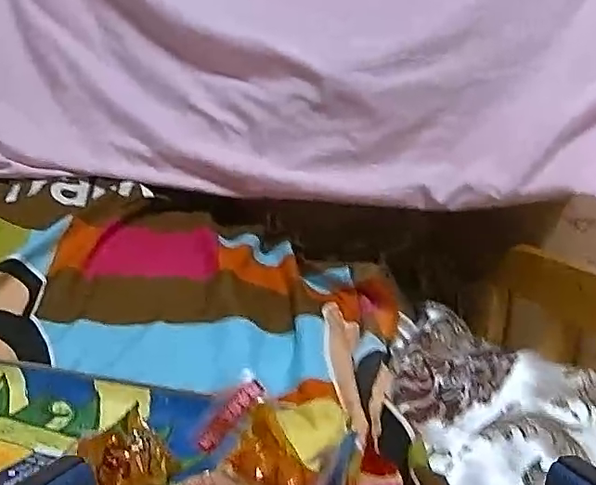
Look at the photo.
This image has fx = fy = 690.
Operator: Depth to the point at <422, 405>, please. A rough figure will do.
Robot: about 61 cm
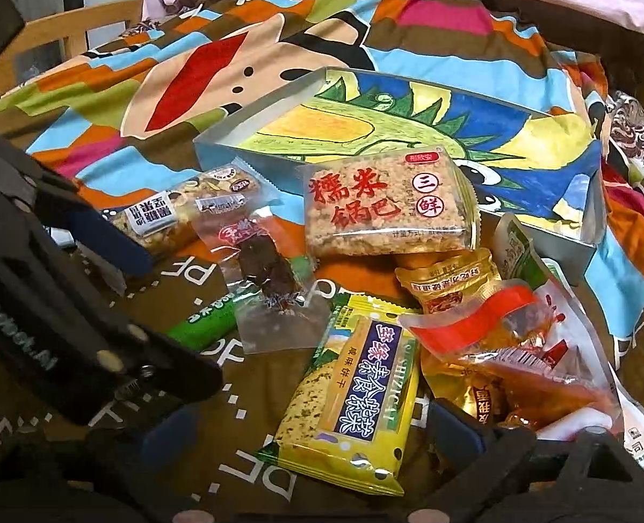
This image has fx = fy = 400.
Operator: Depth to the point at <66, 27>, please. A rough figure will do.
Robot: about 58 cm
